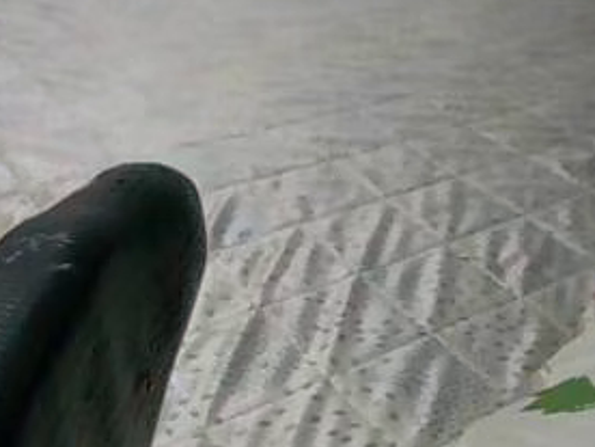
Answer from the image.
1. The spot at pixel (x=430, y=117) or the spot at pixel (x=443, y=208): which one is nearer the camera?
The spot at pixel (x=443, y=208).
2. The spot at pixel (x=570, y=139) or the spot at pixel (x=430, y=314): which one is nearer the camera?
The spot at pixel (x=430, y=314).
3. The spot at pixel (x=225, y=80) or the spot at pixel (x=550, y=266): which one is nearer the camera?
The spot at pixel (x=550, y=266).
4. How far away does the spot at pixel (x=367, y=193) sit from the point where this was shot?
86.1 centimetres.
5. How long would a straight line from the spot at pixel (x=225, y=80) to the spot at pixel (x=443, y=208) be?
37.3 centimetres.
